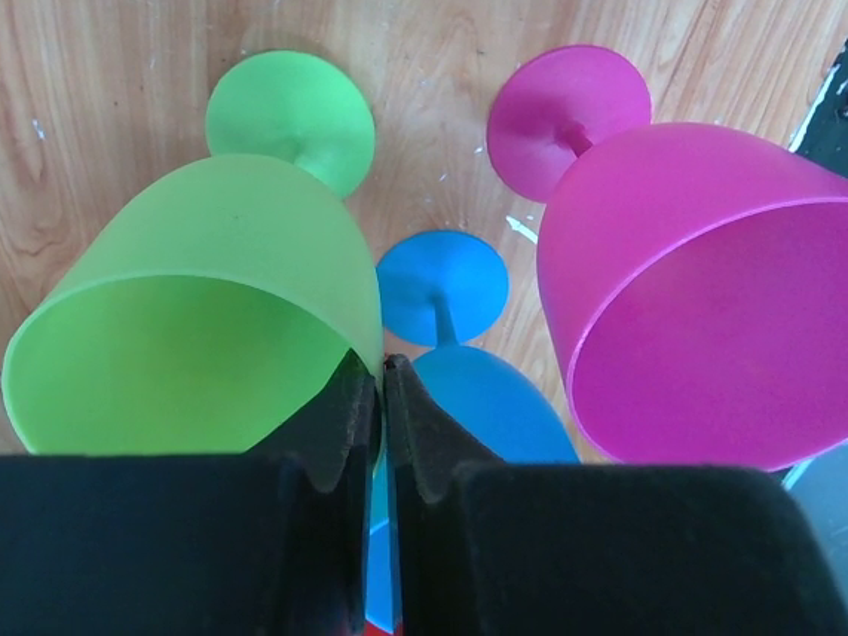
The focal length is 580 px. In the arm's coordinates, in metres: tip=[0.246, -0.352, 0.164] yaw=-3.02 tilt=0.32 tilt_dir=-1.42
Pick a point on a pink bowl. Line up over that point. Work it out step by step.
Pink bowl: pixel (744, 342)
Going straight down, the gripper lands at: (390, 158)
Gap right in the picture ≈ 0.109 m
Gap up in the picture ≈ -0.009 m
Picture right, in the arm's axes = (cos(yaw), sin(yaw)) = (cos(-3.02), sin(-3.02)) = (-0.993, -0.121)
Picture up, in the arm's axes = (-sin(yaw), cos(yaw)) = (0.121, -0.993)
Move = gap right · picture right + gap up · picture up = 0.109 · (-0.993, -0.121) + (-0.009) · (0.121, -0.993) = (-0.109, -0.004) m
Goal = tip + move = (0.246, -0.352) + (-0.109, -0.004) = (0.137, -0.356) m
Length of the move = √((-0.109)² + (-0.004)²) = 0.109 m
Lined up to begin with (within 0.02 m)? 0.109 ≥ 0.02, so no
